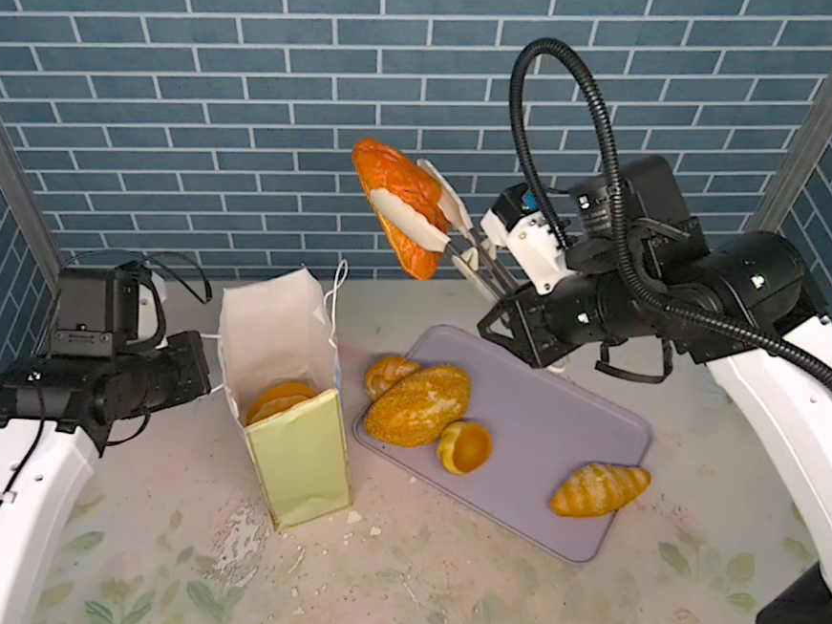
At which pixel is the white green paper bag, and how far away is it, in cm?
(279, 330), 93.2 cm
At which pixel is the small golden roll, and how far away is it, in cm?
(382, 376), 104.3 cm
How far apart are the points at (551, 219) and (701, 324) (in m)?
0.176
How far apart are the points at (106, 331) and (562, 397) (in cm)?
72.9
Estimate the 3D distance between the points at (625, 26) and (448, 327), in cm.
51.1
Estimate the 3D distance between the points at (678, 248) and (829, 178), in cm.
73.8
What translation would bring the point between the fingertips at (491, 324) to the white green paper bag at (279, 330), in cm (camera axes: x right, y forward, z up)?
-23.9, 24.7, 0.0
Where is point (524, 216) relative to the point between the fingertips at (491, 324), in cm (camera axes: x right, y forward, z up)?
1.0, -10.3, 8.6
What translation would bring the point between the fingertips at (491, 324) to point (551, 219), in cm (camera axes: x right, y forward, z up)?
3.1, -10.9, 8.3
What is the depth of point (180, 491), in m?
0.987
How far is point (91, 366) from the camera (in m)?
0.528
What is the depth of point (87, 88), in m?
1.008
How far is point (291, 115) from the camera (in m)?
1.039
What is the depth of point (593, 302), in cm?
55.2
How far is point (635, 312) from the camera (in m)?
0.511
